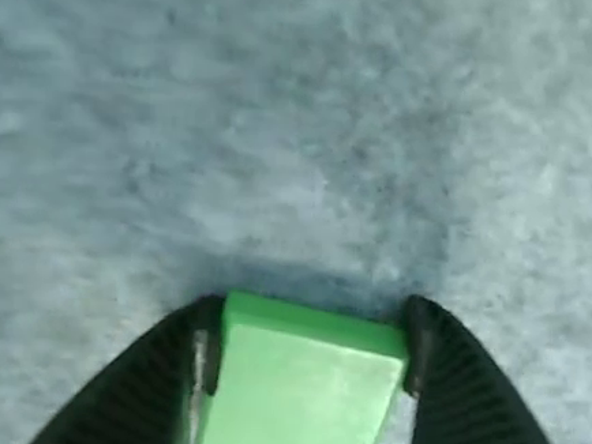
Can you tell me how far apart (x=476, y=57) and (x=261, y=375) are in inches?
2.51

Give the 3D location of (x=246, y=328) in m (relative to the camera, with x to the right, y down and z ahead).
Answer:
(-0.008, 0.018, 0.104)

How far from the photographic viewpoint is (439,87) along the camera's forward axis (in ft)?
0.319

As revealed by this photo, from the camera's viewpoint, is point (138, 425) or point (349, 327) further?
point (349, 327)

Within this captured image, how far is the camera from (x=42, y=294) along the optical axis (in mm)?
117

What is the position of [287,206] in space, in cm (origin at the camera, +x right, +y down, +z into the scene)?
(-0.2, -0.3, 10.7)

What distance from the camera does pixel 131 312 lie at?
0.118m

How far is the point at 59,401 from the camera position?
12.8cm

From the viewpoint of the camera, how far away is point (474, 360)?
0.328ft

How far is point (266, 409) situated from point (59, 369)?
0.144 feet

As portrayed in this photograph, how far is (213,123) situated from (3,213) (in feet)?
0.137

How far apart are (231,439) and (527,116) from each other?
77 millimetres

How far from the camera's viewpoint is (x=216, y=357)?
0.106 metres

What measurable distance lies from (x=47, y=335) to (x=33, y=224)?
24mm

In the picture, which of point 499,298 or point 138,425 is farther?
point 499,298

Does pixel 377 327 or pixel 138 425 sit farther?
pixel 377 327

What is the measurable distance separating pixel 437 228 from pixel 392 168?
14 millimetres

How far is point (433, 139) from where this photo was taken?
101 mm

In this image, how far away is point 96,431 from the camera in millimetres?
86

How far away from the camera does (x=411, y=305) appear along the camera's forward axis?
4.42 inches

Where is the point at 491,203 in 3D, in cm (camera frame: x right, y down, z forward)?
(3.4, -0.3, 10.6)
